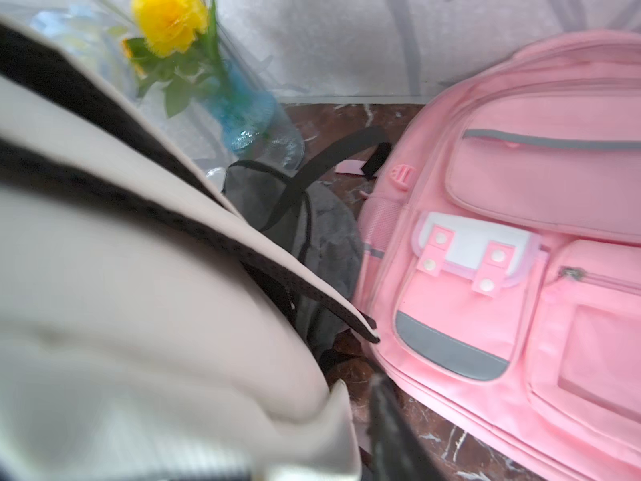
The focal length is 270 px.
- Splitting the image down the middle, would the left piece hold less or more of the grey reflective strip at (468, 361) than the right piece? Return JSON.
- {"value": "less"}
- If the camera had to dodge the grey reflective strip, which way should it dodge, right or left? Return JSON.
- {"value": "left"}
